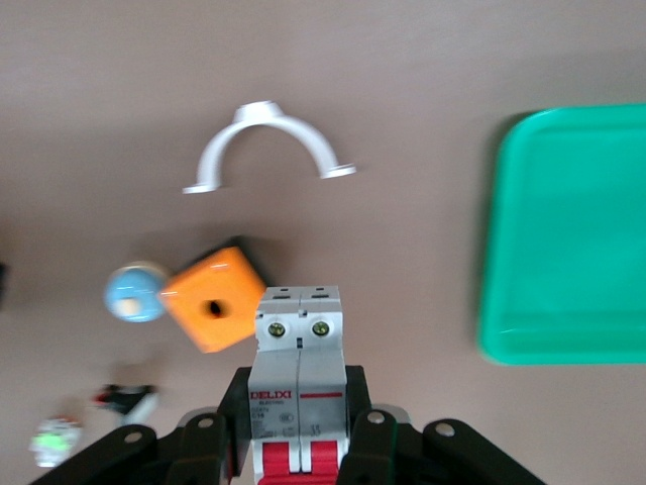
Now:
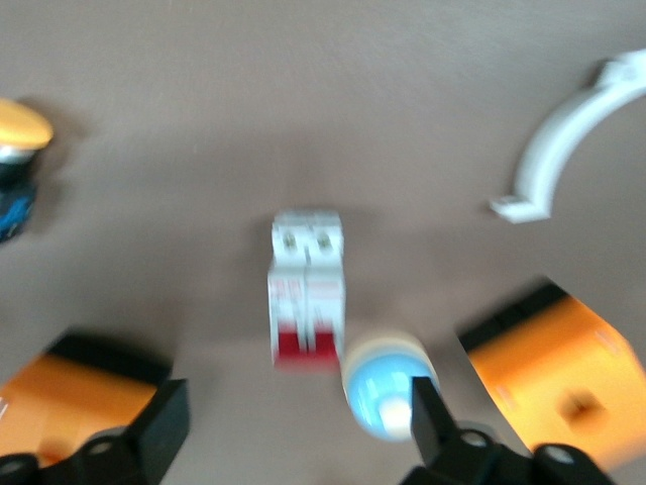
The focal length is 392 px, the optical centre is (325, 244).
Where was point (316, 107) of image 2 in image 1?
[80, 114]
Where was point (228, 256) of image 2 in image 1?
[37, 201]
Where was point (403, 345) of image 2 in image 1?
[145, 270]
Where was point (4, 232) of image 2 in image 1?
out of view
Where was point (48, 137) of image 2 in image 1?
out of view
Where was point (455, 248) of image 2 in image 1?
[179, 211]
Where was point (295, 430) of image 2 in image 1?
[94, 325]
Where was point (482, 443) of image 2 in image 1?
on the gripper
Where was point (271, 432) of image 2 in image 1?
[78, 325]
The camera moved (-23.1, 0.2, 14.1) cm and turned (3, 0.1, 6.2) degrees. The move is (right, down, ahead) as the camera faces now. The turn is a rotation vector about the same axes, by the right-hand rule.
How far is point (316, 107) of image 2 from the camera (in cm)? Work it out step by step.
Match in image 1: (80, 114)
Lens distortion: small
With the camera's turn undone = (80, 114) rotated by (-3, -0.1, -6.2) degrees = (71, 163)
Parallax in x = 71 - 316 = -245 px
Pixels from centre = 71 - 325 = -254 px
Depth = (focal length × move right - pixels from centre × move ahead) / parallax = (392 × (-23.1) - (-254) × 14.1) / (-245) = (-9055.2 - (-3581.4)) / (-245) = -5473.8 / (-245) = 22.3 cm
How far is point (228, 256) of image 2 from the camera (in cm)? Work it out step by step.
Match in image 1: (37, 201)
Lens distortion: small
With the camera's turn undone = (37, 201) rotated by (-3, -0.1, -6.2) degrees = (35, 253)
Parallax in x = 35 - 228 = -193 px
Pixels from centre = 35 - 325 = -290 px
Depth = (focal length × move right - pixels from centre × move ahead) / parallax = (392 × (-23.1) - (-290) × 14.1) / (-193) = (-9055.2 - (-4089)) / (-193) = -4966.2 / (-193) = 25.7 cm
